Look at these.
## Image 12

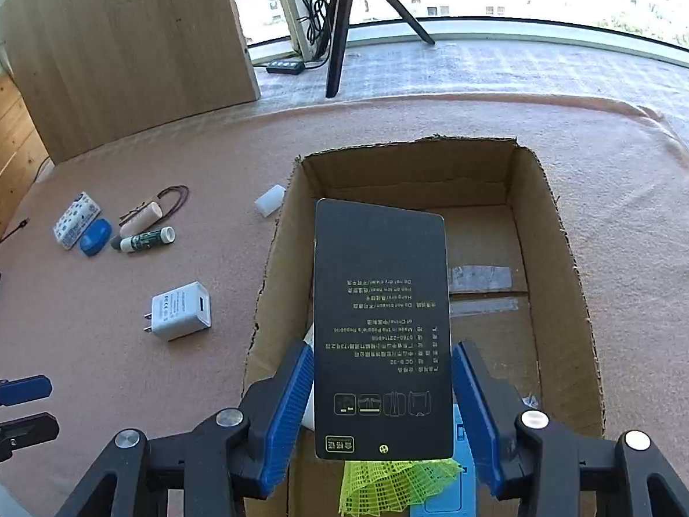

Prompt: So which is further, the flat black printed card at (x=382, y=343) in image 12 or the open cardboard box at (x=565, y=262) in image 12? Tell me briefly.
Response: The open cardboard box, it's more distant.

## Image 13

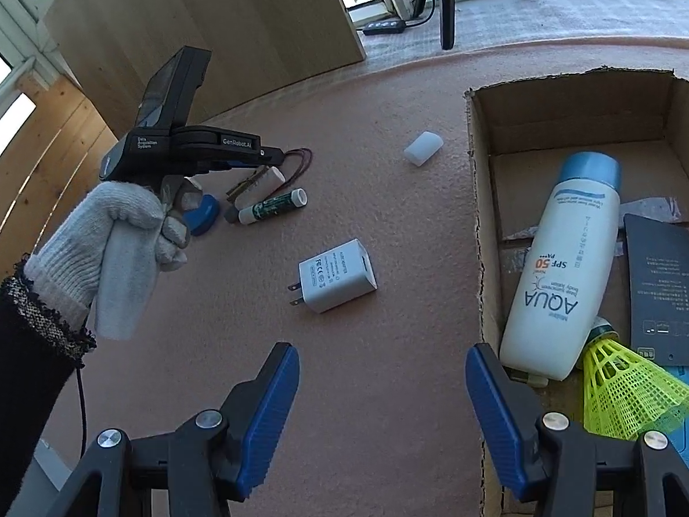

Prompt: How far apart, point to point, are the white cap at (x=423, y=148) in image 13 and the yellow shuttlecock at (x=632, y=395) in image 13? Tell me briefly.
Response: It's about 23.3 cm.

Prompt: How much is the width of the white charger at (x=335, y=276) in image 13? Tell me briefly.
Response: Approximately 5.2 cm.

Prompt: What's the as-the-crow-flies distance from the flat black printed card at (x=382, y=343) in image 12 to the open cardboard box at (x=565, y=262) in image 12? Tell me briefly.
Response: 12.2 cm

